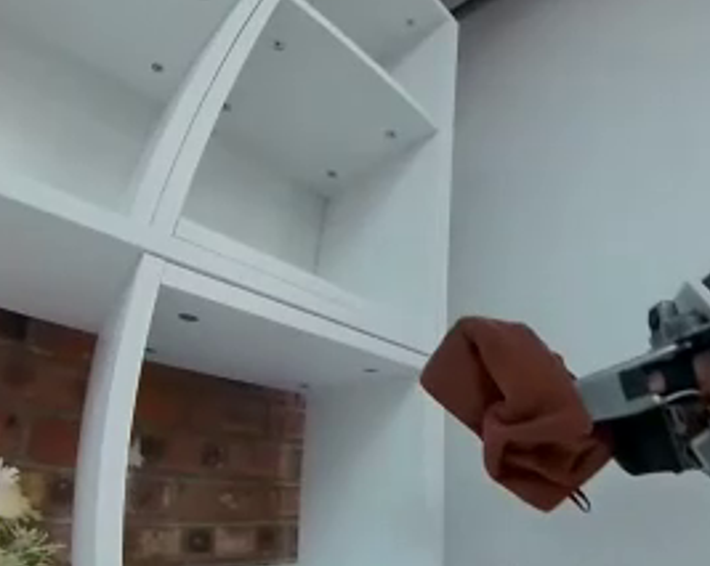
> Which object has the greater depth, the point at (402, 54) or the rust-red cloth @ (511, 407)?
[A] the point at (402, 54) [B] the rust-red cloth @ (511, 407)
[A] the point at (402, 54)
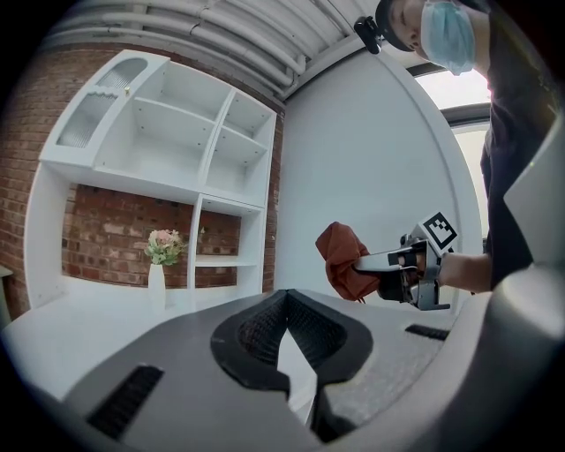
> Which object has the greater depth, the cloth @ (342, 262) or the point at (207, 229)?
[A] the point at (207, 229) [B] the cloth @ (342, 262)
[A] the point at (207, 229)
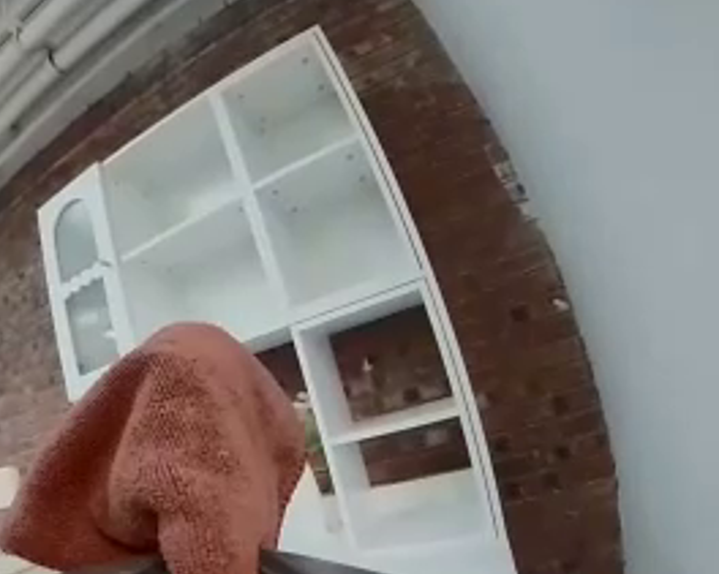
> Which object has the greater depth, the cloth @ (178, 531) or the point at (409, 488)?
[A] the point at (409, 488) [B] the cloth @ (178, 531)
[A] the point at (409, 488)
